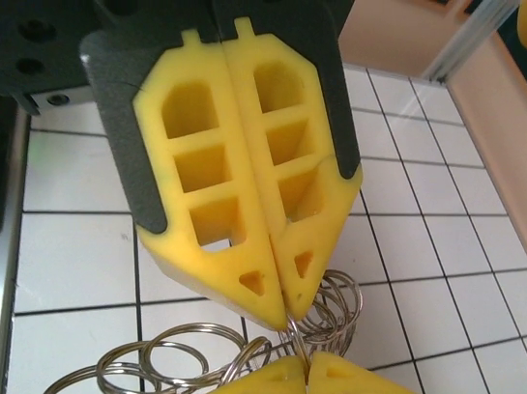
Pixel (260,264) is 30.9 centimetres above the table.
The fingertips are 29.2 centimetres off the table.
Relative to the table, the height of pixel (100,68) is 32.5 centimetres.
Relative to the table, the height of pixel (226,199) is 31.5 centimetres.
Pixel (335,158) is 32.3 centimetres above the table.
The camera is 38.1 centimetres above the table.
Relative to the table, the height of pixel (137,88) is 32.5 centimetres.
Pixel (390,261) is 0.0 centimetres above the table.
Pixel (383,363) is 0.0 centimetres above the table.
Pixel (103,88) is 32.4 centimetres above the table.
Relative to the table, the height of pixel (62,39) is 31.0 centimetres.
